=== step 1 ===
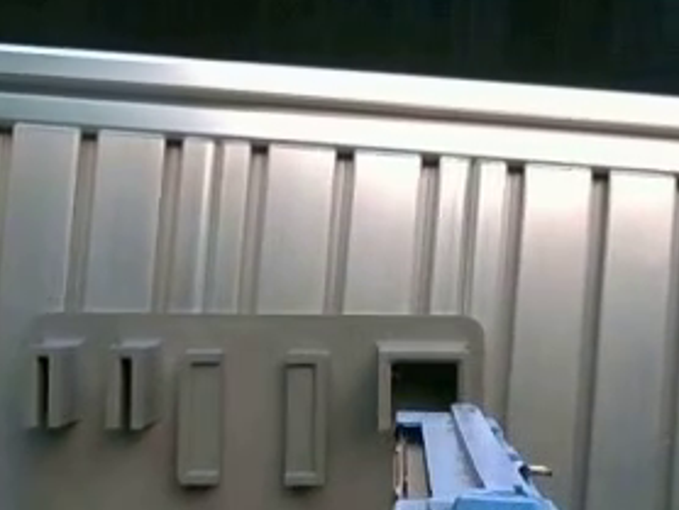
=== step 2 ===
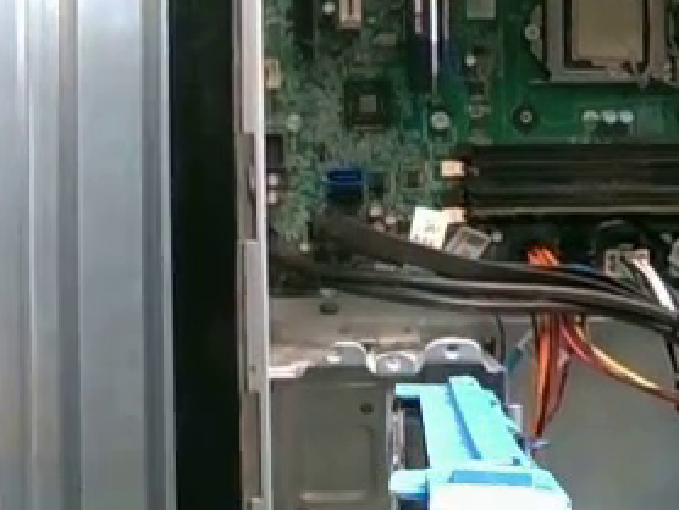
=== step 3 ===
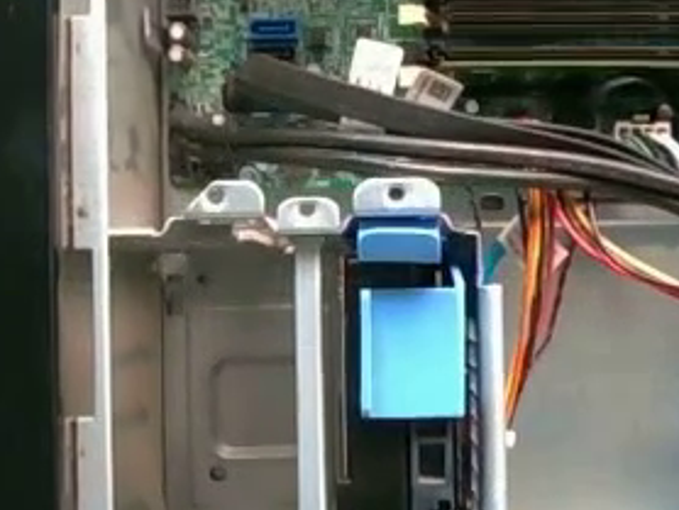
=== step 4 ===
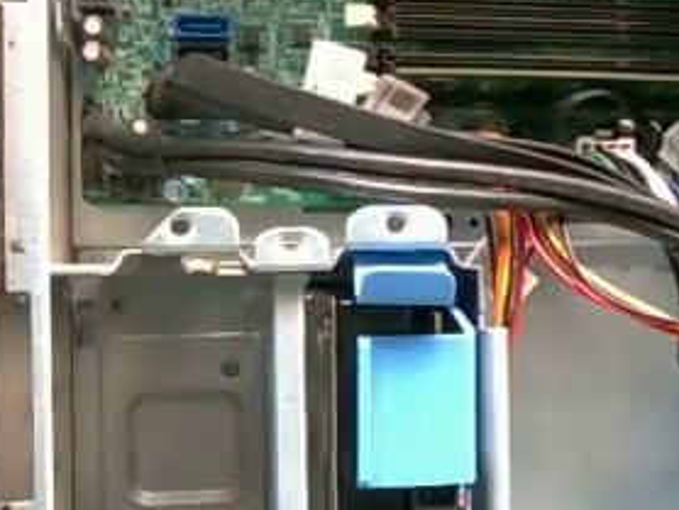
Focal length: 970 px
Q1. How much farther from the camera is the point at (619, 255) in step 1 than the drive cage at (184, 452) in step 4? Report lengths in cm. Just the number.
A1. 12.6

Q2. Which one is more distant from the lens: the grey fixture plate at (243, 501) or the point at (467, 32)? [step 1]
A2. point at (467, 32)

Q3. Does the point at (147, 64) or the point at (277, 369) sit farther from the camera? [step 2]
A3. point at (147, 64)

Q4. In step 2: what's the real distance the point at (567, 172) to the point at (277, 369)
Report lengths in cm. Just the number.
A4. 17.9

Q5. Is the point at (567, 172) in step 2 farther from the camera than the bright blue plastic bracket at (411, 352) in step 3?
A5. yes

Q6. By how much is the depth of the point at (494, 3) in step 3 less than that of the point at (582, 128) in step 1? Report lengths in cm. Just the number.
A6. 11.6

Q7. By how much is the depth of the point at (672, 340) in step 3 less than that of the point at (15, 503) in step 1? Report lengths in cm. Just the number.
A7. 10.2

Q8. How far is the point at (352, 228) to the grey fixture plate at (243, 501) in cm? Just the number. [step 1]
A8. 13.3

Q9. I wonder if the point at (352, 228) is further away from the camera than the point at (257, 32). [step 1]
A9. no

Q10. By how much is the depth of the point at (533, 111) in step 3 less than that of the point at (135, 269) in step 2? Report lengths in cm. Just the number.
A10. 13.5

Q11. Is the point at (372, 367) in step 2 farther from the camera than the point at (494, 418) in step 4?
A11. yes

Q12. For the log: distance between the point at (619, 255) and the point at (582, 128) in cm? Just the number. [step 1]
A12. 6.2

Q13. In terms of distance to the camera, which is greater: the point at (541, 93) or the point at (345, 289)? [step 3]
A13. point at (541, 93)

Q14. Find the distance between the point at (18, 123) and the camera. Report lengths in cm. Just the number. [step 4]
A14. 15.1

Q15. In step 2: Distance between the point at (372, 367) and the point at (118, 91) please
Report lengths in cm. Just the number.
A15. 22.9

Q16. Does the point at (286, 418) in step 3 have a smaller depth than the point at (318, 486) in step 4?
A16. no

